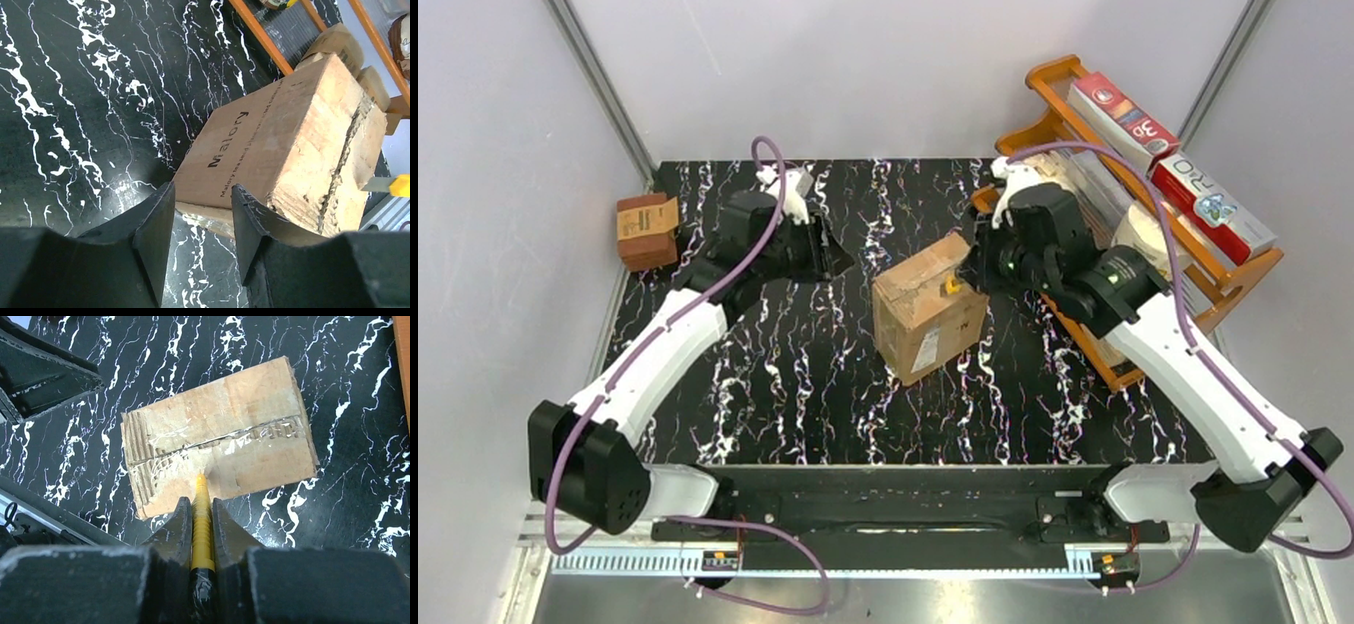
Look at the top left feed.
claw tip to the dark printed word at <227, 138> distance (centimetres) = 15
